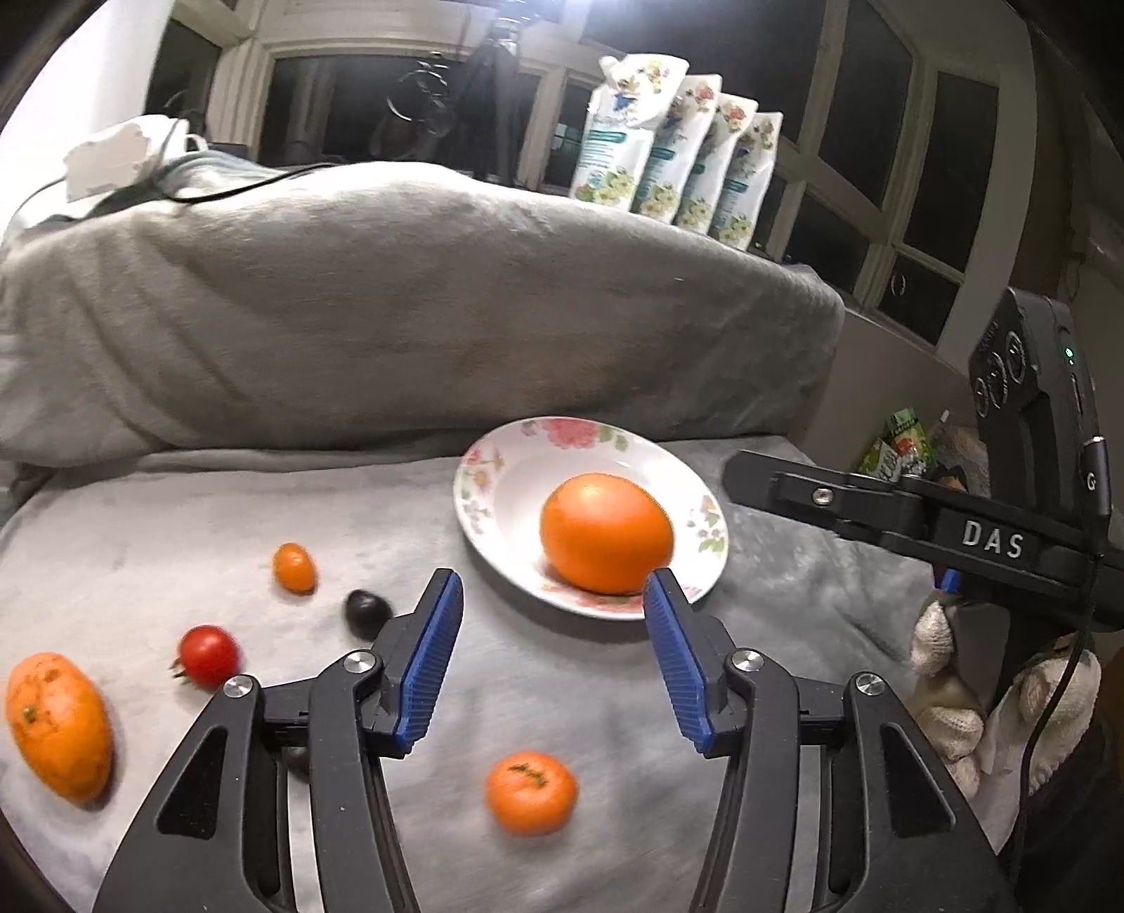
Moving the large orange at (605, 531) toward the tall grey cushion at (394, 307): is that a move to the left or to the right in this view?
left
Seen from the wrist camera, is moving the dark fruit at (366, 612) toward the large orange at (605, 531) a move to the right or to the left?
right
Toward the small mandarin at (530, 793), how far does the tall grey cushion at (394, 307) need to go in each camera direction: left/right, up/down, forward/back? Give it in centimeters.
8.6 to the right, then 21.9 down, then 10.4 back
Does the large orange at (605, 531) have a width above 12 cm?
No.
Going by the photo, to move the small mandarin to where the kumquat is, would you go right or left?
left
